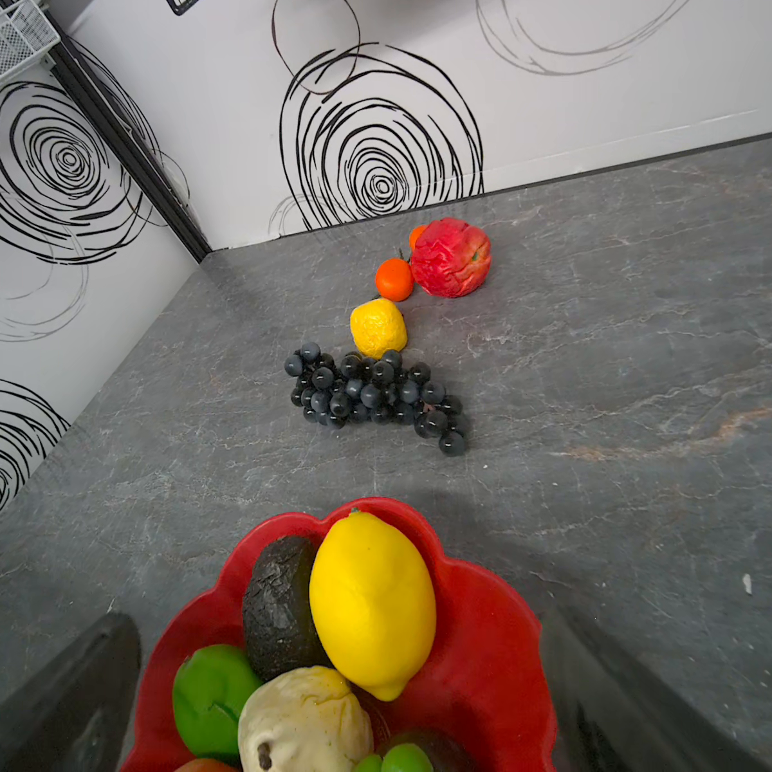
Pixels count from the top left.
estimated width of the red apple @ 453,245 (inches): 2.9
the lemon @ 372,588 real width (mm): 73
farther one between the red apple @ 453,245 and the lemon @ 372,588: red apple
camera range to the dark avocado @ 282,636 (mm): 249
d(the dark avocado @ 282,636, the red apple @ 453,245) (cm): 32.4
